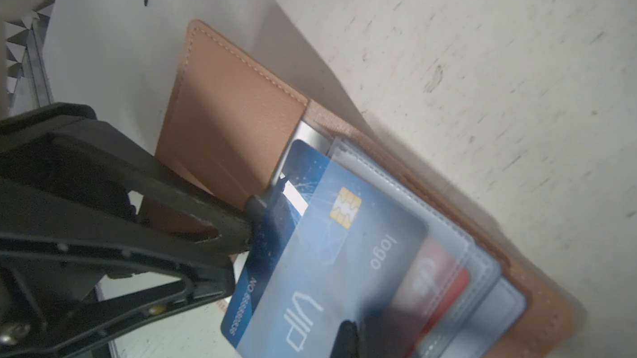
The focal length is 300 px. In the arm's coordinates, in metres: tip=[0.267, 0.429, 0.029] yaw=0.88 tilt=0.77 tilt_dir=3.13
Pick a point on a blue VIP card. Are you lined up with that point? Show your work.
Blue VIP card: pixel (338, 241)
Going straight down, the gripper lands at: (355, 317)
Error right in the picture: about 0.000 m
Error up in the picture: about 0.027 m
Picture right, in the arm's axes = (cos(yaw), sin(yaw)) = (cos(0.88), sin(0.88)) = (0.637, 0.771)
Picture up, in the arm's axes = (-sin(yaw), cos(yaw)) = (-0.771, 0.637)
Move = error right * picture right + error up * picture up = 0.000 * (0.637, 0.771) + 0.027 * (-0.771, 0.637) = (-0.021, 0.017) m
New position = tip + move = (0.267, 0.429) + (-0.021, 0.017) = (0.246, 0.446) m
Length of the move = sqrt((-0.021)^2 + 0.017^2) = 0.027 m
Lined up (within 0.02 m)? 0.027 >= 0.02, so no
